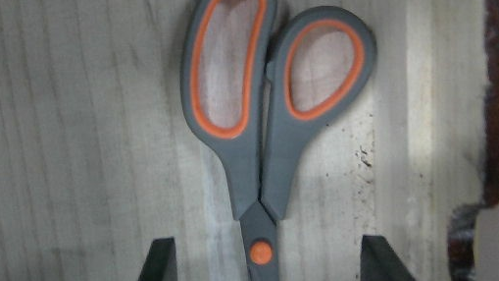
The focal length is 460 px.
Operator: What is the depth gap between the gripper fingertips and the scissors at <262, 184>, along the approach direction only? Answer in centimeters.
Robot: Roughly 4.0 centimeters
